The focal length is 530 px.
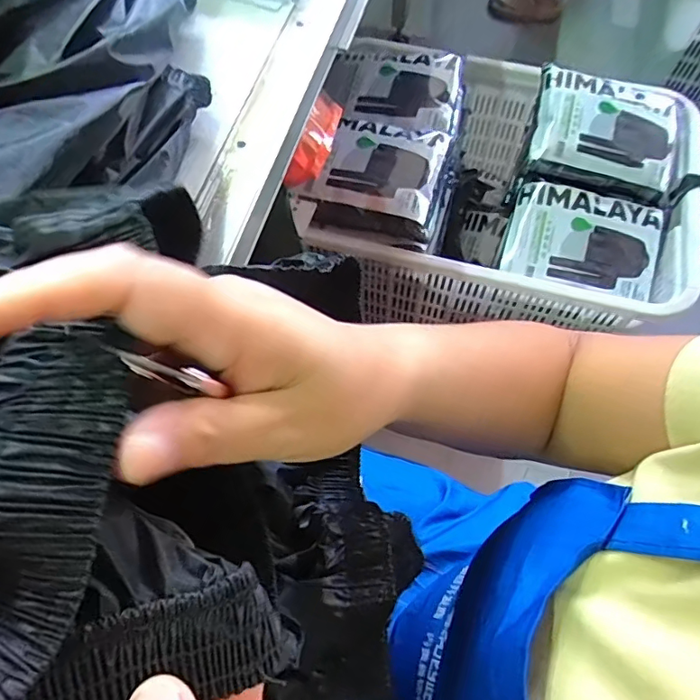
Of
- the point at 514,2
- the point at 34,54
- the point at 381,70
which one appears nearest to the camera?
the point at 34,54

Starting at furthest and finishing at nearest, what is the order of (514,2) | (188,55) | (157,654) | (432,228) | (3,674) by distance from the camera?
(514,2), (432,228), (188,55), (157,654), (3,674)

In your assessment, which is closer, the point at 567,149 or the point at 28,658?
the point at 28,658

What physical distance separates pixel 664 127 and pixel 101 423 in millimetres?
1397

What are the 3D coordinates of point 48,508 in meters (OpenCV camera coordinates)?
(-0.071, 0.037, 0.125)

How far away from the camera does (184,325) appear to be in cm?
15.1

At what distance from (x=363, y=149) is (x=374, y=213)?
15.1cm

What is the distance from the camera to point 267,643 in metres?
0.153

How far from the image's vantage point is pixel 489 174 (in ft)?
5.233

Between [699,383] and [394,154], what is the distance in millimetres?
883

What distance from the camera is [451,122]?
47.15 inches

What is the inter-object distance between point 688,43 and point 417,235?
1560 mm

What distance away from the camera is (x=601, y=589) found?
0.820ft

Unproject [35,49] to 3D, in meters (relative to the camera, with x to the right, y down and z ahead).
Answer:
(-0.247, -0.237, 0.418)

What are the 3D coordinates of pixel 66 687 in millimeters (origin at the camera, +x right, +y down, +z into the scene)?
(-70, 83, 131)

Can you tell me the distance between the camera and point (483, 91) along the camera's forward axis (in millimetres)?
1404

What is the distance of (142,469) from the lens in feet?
0.458

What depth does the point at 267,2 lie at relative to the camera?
0.584m

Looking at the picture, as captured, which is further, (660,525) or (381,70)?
(381,70)

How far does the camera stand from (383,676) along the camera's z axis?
0.868ft

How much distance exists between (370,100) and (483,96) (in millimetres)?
395

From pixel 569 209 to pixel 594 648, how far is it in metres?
1.047
